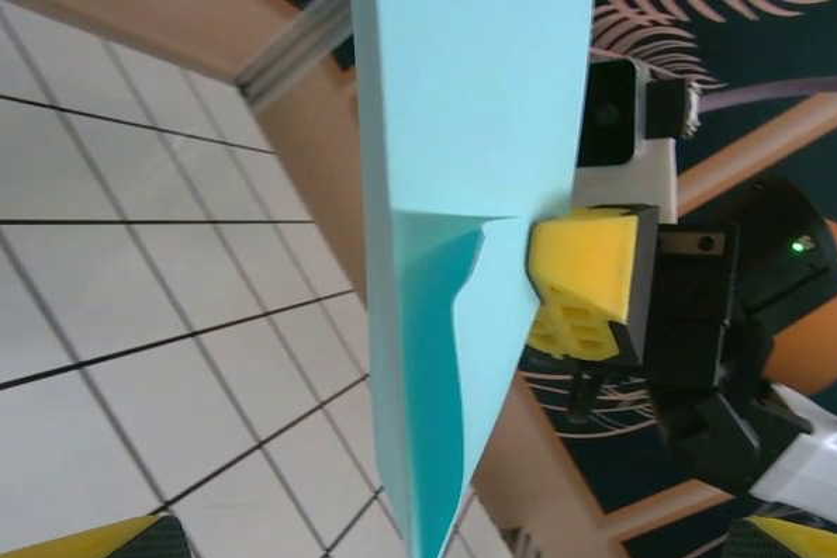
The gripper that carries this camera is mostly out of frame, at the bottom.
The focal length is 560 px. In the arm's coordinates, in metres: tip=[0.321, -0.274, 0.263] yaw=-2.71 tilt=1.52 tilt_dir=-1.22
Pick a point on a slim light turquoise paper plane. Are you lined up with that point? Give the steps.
Slim light turquoise paper plane: pixel (470, 85)
Where the gripper would land, going straight down: below the picture
Offset right in the picture ≈ -0.048 m
Offset up in the picture ≈ 0.076 m
Picture right, in the arm's axes = (cos(yaw), sin(yaw)) = (cos(-2.71), sin(-2.71)) = (-0.908, -0.418)
Picture up, in the arm's axes = (-sin(yaw), cos(yaw)) = (0.418, -0.908)
Move = offset right · picture right + offset up · picture up = -0.048 · (-0.908, -0.418) + 0.076 · (0.418, -0.908) = (0.075, -0.049) m
New position = tip + move = (0.321, -0.274) + (0.075, -0.049) = (0.396, -0.323) m
Length of the move = √(0.075² + (-0.049)²) = 0.090 m
Lined up (within 0.02 m)? 0.090 ≥ 0.02, so no
